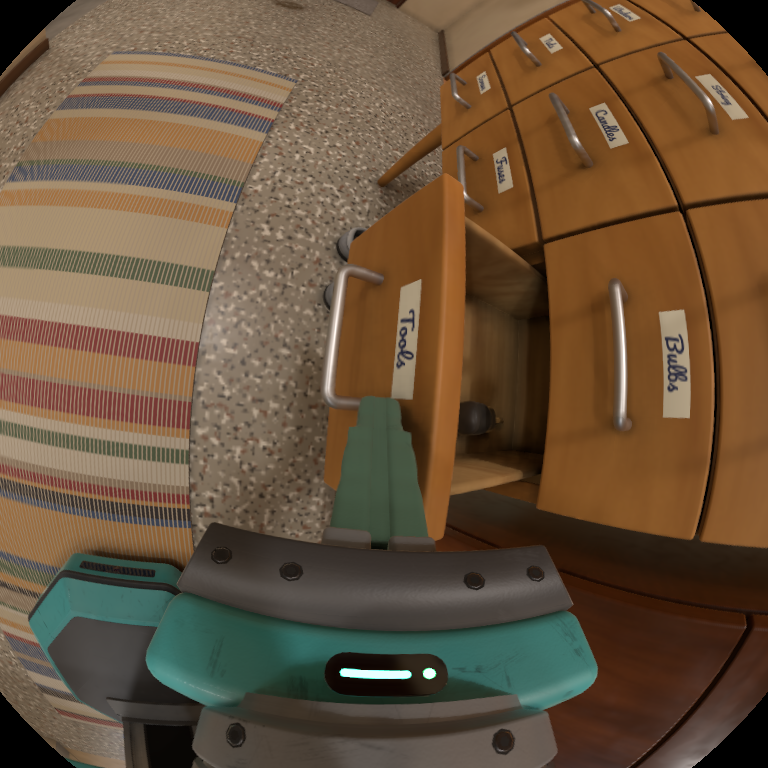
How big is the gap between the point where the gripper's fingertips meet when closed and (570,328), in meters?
0.16

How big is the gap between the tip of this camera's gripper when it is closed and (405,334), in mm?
47

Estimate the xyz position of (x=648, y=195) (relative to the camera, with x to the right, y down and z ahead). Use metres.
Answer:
(0.203, -0.145, 0.128)

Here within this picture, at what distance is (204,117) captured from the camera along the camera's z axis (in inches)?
15.02

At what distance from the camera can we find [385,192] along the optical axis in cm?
65.7

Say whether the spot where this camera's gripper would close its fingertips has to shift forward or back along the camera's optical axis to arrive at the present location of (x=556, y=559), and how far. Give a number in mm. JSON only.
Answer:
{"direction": "forward", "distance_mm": 23}

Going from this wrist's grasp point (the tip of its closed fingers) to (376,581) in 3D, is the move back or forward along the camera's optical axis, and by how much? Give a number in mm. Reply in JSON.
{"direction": "back", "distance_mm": 119}

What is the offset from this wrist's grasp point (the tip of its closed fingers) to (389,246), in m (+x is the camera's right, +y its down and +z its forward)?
(0.007, -0.115, 0.033)

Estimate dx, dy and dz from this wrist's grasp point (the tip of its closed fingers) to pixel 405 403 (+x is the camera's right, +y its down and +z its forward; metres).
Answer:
(0.015, -0.004, -0.003)

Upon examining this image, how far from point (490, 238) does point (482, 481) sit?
0.18 metres

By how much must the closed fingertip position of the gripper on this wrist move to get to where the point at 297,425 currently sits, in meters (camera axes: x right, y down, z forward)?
(-0.160, 0.063, 0.371)

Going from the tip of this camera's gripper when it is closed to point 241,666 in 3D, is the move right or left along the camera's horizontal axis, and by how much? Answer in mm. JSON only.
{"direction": "left", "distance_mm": 19}

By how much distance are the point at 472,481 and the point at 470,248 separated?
0.594 feet

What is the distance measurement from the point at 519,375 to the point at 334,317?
0.29 meters

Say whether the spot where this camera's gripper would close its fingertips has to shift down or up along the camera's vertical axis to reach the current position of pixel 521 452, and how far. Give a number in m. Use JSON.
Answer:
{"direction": "down", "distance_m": 0.072}

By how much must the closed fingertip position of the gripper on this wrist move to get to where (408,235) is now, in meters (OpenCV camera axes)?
(0.019, -0.115, 0.014)

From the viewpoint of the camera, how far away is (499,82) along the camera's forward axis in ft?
0.81

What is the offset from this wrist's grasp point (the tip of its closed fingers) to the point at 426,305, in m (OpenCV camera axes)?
(0.027, -0.058, -0.008)

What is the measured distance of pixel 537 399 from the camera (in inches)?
13.55

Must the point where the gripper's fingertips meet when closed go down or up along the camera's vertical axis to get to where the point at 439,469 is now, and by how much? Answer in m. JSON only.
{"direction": "down", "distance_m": 0.029}
